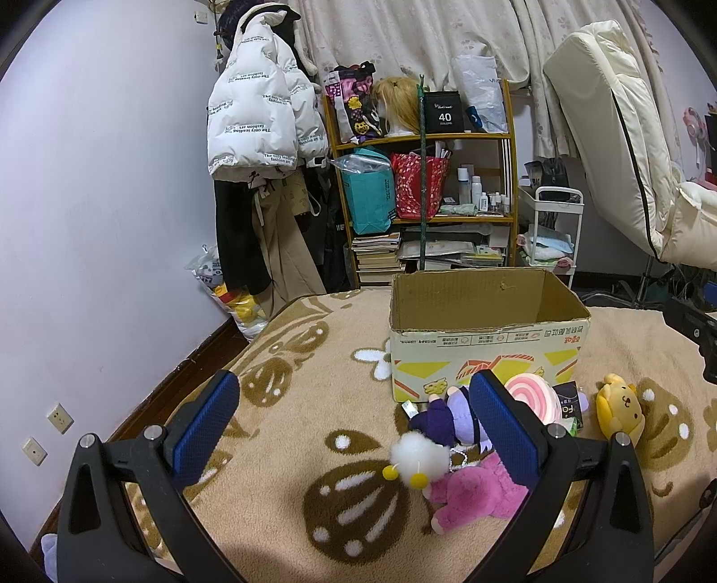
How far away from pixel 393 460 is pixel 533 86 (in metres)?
1.344

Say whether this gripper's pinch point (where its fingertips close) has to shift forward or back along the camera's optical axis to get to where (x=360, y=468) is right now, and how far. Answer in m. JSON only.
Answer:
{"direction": "forward", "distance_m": 0.120}

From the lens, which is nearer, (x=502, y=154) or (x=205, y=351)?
(x=502, y=154)

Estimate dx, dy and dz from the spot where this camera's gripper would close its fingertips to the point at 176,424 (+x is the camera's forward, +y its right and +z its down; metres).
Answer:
(-0.065, -0.055, 0.006)

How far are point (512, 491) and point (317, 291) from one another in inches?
42.35

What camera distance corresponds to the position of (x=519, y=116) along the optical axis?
35.09 inches

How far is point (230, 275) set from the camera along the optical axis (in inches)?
39.80

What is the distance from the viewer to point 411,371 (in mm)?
290

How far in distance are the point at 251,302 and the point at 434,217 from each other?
2.670ft

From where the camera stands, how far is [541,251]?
0.801m

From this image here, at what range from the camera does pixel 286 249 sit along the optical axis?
3.602 ft

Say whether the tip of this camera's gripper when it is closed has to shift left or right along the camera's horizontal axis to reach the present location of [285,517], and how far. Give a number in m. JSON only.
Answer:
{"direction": "left", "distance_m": 0.070}

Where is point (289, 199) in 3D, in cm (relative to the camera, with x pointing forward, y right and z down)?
(104.2, -26.1, -37.2)

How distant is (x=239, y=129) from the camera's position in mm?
645

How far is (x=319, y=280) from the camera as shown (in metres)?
1.160

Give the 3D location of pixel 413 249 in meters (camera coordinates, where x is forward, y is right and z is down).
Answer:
(1.107, 0.242, -0.178)

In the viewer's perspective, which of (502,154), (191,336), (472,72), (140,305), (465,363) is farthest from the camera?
(191,336)

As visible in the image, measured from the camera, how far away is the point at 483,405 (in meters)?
0.091

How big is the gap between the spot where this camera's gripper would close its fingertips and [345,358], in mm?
292

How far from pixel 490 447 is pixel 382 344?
0.234 metres

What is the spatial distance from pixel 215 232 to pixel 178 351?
0.557 meters

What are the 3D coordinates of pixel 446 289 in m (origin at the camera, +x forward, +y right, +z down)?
(0.390, 0.134, -0.004)

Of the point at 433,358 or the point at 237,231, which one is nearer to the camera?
the point at 433,358

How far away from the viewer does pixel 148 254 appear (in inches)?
33.40

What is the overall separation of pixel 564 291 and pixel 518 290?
0.082 m

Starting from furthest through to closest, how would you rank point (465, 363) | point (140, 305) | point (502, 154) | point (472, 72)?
point (502, 154) → point (140, 305) → point (472, 72) → point (465, 363)

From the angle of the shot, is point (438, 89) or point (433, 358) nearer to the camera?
point (433, 358)
